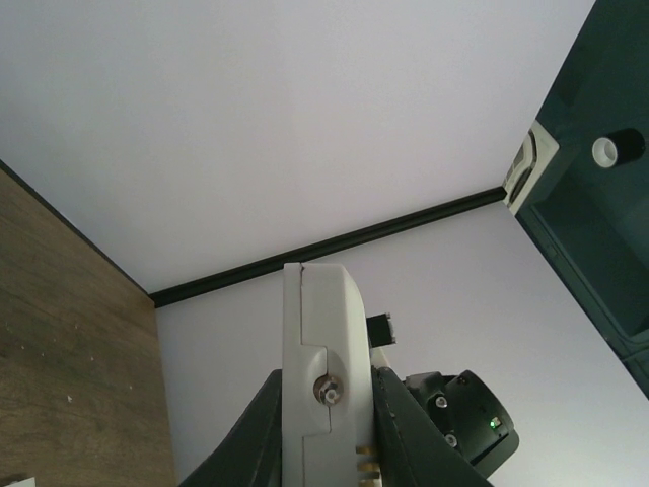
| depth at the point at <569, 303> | 0.936 meters |
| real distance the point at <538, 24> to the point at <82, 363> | 0.888 meters |
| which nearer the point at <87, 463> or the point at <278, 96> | The point at <87, 463> |
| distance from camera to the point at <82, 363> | 0.549 meters |
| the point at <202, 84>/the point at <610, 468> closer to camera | The point at <202, 84> |
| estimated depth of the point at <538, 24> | 0.662 meters |
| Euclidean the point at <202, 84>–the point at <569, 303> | 0.916 meters |
